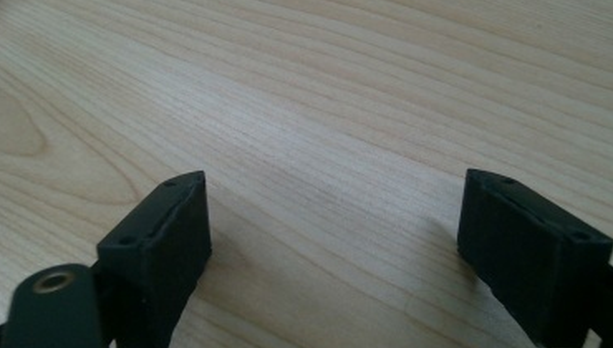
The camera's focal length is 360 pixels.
the spot at column 380, row 68 distance from viewpoint: 14 cm
the spot at column 482, row 19 depth beyond the spot at column 304, row 174: 4 cm
closer: the spot at column 481, row 267 or the spot at column 497, row 161: the spot at column 481, row 267
the spot at column 378, row 43 distance from lens: 15 cm
